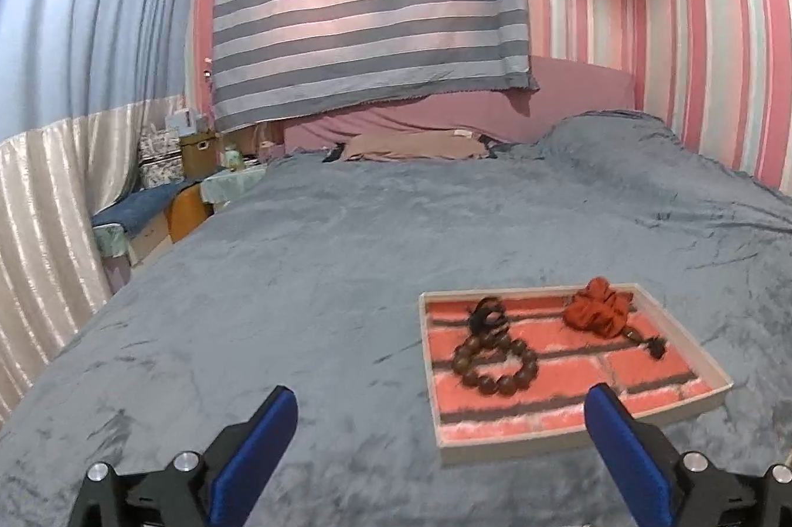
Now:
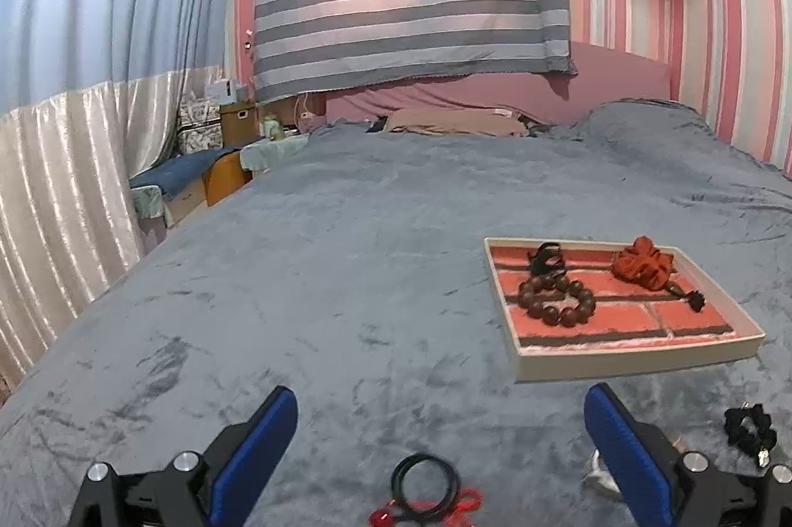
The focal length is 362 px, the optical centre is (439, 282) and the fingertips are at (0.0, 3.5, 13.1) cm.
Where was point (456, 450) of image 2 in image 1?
out of view
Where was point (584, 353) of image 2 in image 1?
[517, 432]
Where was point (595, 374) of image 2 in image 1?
[531, 452]
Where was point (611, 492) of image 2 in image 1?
out of view
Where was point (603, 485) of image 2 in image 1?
out of view
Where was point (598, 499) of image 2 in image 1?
out of view
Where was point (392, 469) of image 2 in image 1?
out of view
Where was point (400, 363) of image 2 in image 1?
[324, 446]
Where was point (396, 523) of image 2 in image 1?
out of view
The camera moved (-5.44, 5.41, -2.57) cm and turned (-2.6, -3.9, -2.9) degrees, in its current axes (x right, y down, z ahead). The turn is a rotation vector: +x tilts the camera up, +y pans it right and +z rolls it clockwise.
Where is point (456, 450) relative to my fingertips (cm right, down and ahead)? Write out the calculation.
Same point in image 1: out of view, so can't triangulate
Depth by eye ≈ 24.9 cm
Right of the camera ≈ 1.3 cm
Down from the camera ≈ 12.6 cm
Offset = (right, down, depth) - fingertips = (1.3, 12.6, 24.9) - (0.0, 3.5, 13.1) = (1.3, 9.1, 11.8) cm
Would the fingertips close on that exact spot? no
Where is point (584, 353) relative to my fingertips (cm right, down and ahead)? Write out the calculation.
Same point in image 1: (517, 432)
Lens distortion: too large to triangulate
Depth by eye ≈ 29.2 cm
Right of the camera ≈ 12.6 cm
Down from the camera ≈ 6.2 cm
Offset = (right, down, depth) - fingertips = (12.6, 6.2, 29.2) - (0.0, 3.5, 13.1) = (12.6, 2.7, 16.1) cm
Would the fingertips close on that exact spot? no
